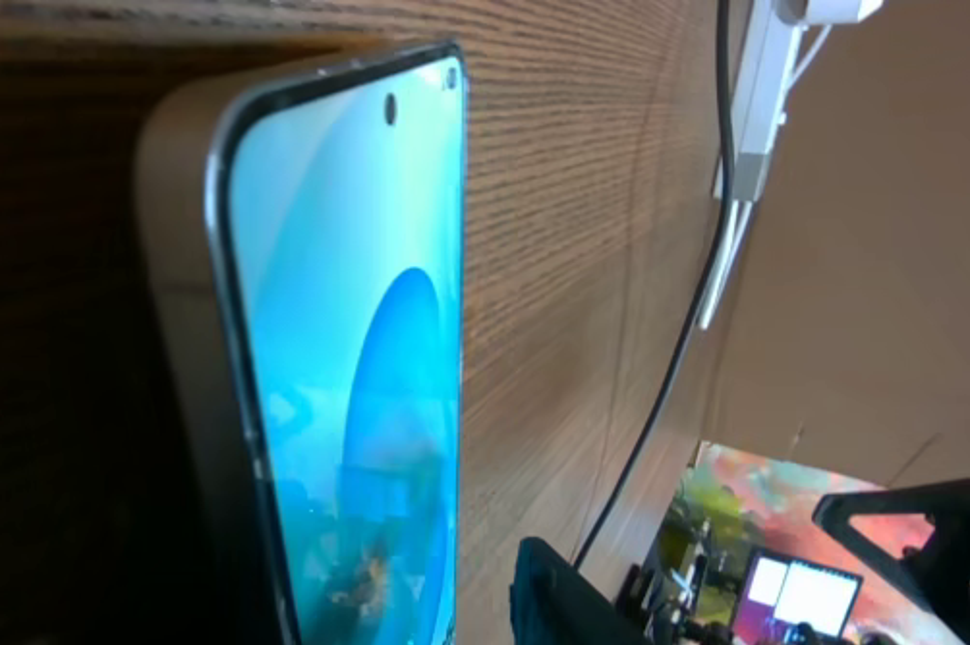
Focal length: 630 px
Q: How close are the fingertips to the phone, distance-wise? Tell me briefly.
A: approx 6 centimetres
